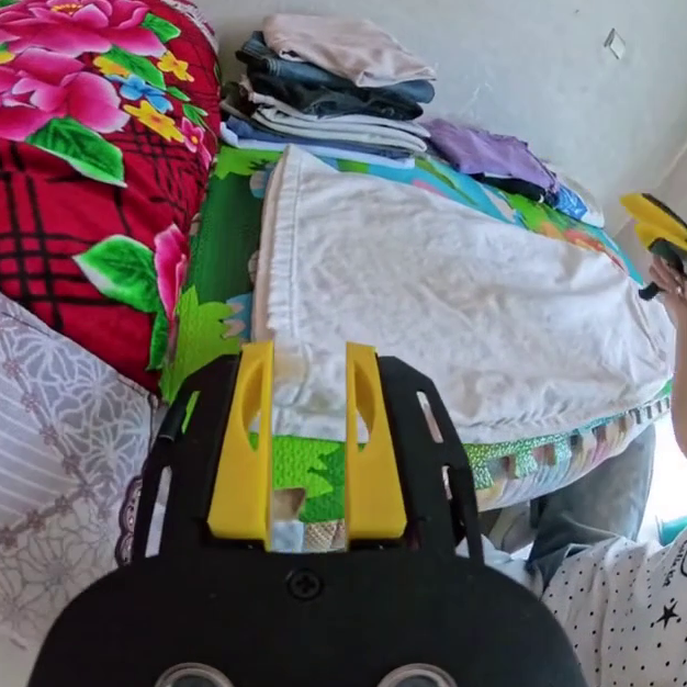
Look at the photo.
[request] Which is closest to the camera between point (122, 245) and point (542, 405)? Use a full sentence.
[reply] Weighing point (122, 245) against point (542, 405) for camera distance, the nearer is point (122, 245).
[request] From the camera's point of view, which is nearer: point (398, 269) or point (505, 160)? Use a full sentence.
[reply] Between point (398, 269) and point (505, 160), the one that comes first in depth is point (398, 269).
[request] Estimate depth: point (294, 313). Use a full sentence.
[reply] In this image, the depth of point (294, 313) is roughly 10.9 inches.
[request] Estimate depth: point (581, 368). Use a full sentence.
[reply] The depth of point (581, 368) is 16.2 inches.
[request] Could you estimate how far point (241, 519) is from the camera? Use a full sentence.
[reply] From the lens, point (241, 519) is about 2.4 inches away.
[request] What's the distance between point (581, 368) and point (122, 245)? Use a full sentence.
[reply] Point (581, 368) and point (122, 245) sit about 23.1 inches from each other.
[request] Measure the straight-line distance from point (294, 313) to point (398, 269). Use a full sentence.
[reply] The distance from point (294, 313) to point (398, 269) is 6.7 inches.
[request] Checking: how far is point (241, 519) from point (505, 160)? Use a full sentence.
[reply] Measured in 3D, the distance from point (241, 519) to point (505, 160) is 39.1 inches.
